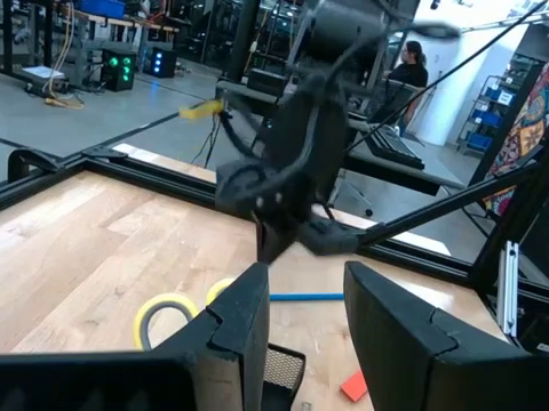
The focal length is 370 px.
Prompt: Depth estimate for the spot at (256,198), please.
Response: 32.6 centimetres

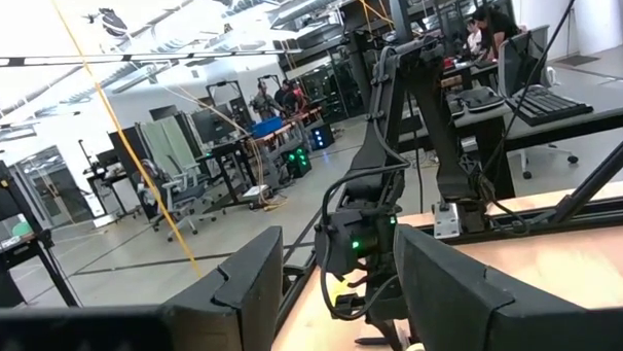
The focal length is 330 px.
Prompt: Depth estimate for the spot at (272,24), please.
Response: 544.7 centimetres

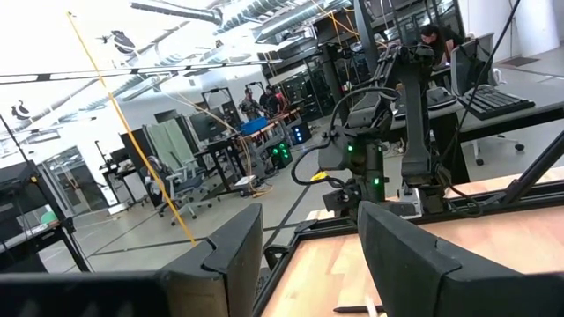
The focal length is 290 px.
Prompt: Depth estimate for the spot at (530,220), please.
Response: 56.5 centimetres

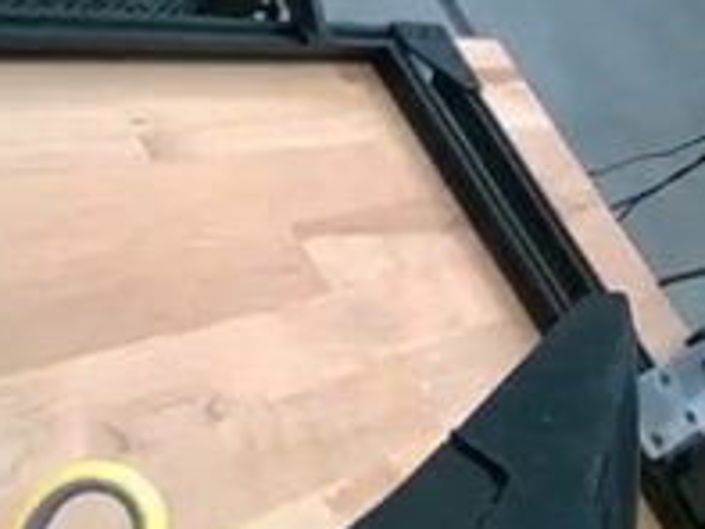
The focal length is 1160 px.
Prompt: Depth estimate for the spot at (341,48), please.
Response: 77.4 centimetres

